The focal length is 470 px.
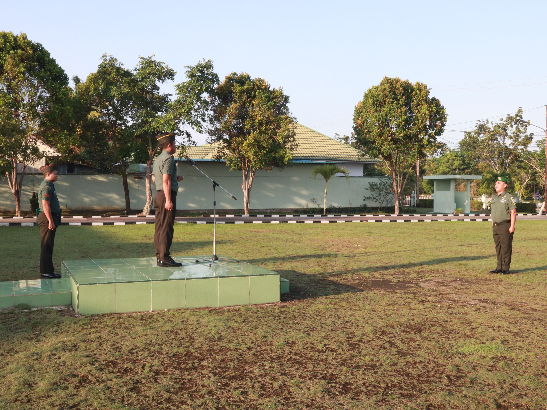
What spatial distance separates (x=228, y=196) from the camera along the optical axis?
86.5 feet

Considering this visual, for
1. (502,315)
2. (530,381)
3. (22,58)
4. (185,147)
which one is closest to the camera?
(530,381)

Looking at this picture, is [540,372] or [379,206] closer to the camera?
[540,372]

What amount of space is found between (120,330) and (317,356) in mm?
1872

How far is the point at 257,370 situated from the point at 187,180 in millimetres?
23138

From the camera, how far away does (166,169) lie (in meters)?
5.81

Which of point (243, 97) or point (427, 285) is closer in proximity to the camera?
point (427, 285)

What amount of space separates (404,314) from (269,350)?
189cm

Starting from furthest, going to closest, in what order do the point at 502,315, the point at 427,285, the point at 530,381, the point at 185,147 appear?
1. the point at 185,147
2. the point at 427,285
3. the point at 502,315
4. the point at 530,381

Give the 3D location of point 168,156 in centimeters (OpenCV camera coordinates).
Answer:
(-130, -60, 588)

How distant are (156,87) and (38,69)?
4.78 m

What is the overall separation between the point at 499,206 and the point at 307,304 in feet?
13.6

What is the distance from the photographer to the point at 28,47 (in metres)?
19.2

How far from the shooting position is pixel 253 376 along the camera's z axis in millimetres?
3310

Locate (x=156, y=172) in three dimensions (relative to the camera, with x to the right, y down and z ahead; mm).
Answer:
(-1463, -409, 5958)

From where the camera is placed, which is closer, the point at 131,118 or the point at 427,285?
the point at 427,285

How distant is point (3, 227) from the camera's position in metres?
15.6

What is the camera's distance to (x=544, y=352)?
3.84 m

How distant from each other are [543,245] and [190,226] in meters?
10.8

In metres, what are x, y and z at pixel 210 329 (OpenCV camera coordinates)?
(-0.59, 1.17, 4.42)

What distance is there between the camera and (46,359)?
357cm

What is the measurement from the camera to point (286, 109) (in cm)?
2269

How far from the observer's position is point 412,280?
23.2ft
